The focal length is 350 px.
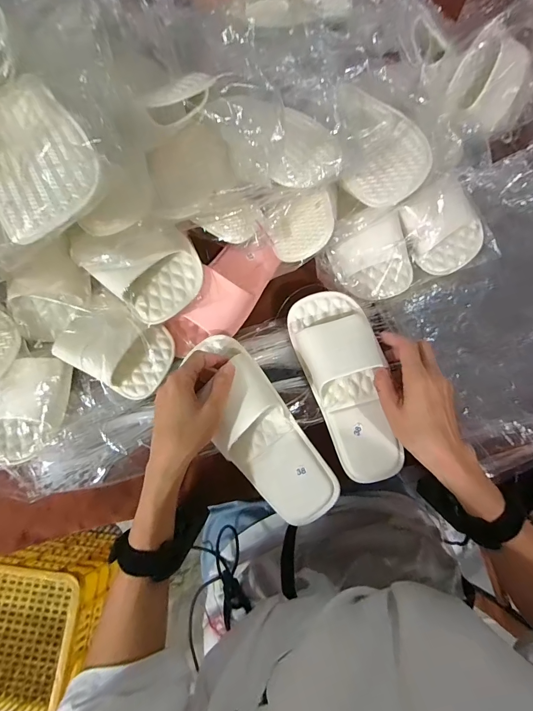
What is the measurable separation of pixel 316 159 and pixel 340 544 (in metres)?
0.513

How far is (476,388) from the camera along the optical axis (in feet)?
1.380

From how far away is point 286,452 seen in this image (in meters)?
0.398

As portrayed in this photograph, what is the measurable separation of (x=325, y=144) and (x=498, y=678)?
489 mm

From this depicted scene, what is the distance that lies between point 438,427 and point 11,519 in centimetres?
48.3

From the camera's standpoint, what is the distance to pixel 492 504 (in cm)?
32.6

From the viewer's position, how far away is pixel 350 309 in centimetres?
43.2

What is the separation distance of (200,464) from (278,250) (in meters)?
0.290

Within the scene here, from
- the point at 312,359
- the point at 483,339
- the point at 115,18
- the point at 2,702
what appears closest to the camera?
the point at 312,359

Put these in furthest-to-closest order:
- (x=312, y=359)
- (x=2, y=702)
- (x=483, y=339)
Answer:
(x=2, y=702), (x=483, y=339), (x=312, y=359)

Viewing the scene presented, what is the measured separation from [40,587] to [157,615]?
110.8cm

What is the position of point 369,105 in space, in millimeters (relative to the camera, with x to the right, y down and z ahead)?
(132, -322, 439)

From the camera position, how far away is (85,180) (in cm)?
27.9

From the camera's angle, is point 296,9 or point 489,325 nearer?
point 489,325

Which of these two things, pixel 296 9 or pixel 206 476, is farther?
pixel 296 9

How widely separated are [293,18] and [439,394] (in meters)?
0.682

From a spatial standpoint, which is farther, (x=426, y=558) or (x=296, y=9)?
(x=296, y=9)

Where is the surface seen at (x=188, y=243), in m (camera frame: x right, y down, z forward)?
(-0.097, -0.137, 0.424)

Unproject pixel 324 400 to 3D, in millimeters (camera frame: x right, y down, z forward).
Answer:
(70, 55, 418)

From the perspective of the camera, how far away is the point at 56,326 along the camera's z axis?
0.440m

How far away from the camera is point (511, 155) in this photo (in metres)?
0.483

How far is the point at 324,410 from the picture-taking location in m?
0.419

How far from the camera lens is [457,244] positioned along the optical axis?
0.472 meters
